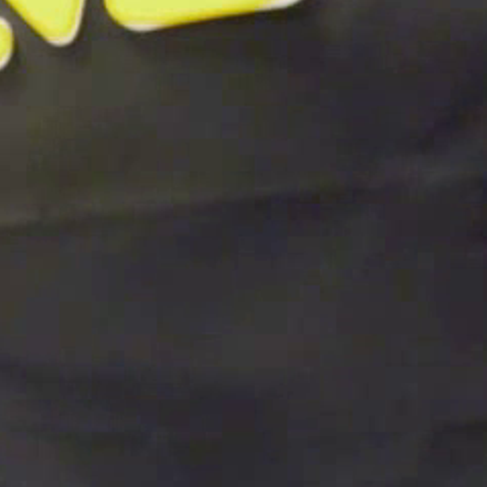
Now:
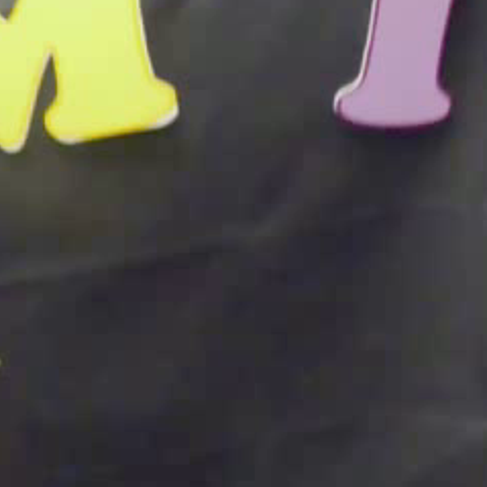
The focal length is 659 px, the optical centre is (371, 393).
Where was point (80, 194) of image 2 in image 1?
[168, 105]
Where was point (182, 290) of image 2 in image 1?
[320, 245]
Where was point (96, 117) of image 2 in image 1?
out of view
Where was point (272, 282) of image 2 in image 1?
[453, 245]
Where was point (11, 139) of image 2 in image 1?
[59, 27]
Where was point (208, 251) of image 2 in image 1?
[362, 194]
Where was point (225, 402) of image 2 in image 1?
[369, 392]
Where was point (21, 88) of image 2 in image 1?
out of view
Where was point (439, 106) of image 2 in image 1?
out of view
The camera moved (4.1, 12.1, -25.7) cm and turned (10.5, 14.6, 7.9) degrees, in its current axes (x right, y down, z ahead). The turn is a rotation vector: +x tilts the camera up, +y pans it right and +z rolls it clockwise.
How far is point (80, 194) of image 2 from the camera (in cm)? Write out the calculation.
In image 1: (168, 105)
Lens distortion: too large to triangulate
Depth ≈ 68.3 cm
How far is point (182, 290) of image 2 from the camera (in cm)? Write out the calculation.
In image 1: (320, 245)
Lens distortion: too large to triangulate
Depth ≈ 80.6 cm
